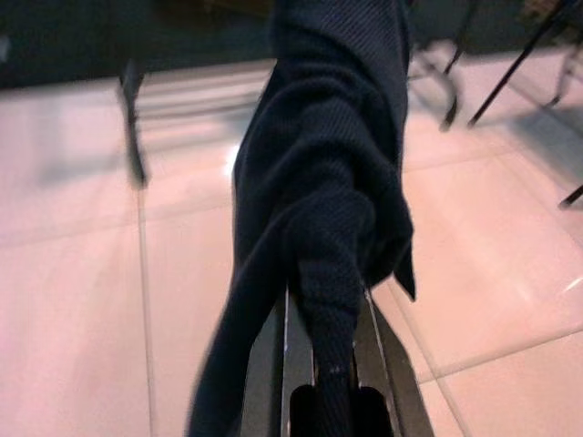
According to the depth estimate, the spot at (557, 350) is 78 cm from the camera.
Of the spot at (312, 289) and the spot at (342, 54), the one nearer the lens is the spot at (312, 289).
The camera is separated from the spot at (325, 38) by 12 cm.
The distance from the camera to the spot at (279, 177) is 10 cm.
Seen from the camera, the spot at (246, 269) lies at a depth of 10 cm.
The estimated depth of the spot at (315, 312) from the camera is 7 cm.
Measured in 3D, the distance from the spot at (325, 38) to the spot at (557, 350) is 92 cm.
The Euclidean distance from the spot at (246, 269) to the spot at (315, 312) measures 3 cm.
